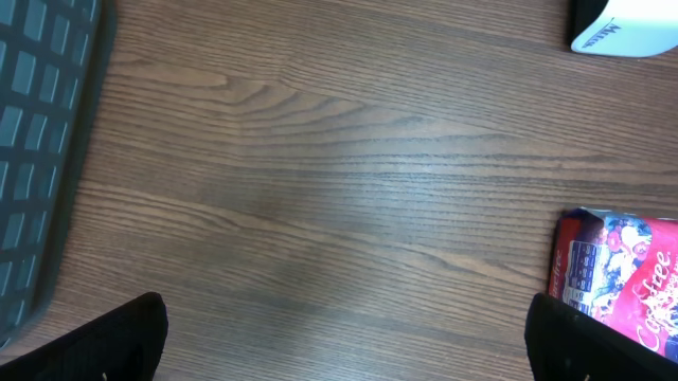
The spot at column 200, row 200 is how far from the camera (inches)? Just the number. 12.6
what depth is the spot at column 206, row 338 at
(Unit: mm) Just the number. 317
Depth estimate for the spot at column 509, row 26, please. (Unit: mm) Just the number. 325
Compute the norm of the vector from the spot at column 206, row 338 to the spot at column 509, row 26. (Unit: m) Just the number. 0.409
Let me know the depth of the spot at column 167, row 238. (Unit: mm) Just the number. 319
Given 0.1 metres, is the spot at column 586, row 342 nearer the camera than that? yes
